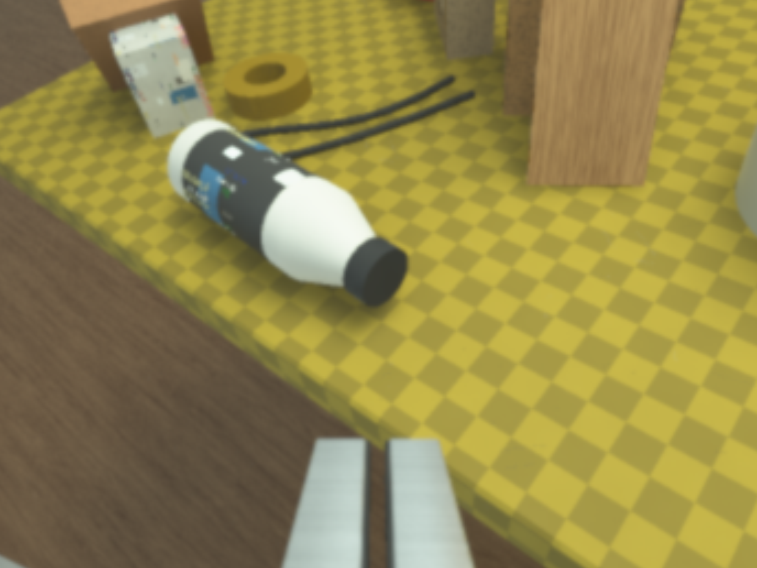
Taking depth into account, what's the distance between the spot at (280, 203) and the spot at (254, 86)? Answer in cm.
17.7

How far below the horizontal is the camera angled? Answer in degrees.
47

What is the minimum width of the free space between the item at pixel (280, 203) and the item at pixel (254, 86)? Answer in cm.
6.4

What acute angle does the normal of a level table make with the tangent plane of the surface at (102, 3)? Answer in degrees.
51

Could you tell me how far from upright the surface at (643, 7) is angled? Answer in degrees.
22

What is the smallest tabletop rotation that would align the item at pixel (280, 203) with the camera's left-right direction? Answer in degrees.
45

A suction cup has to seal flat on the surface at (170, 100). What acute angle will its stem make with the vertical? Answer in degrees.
90

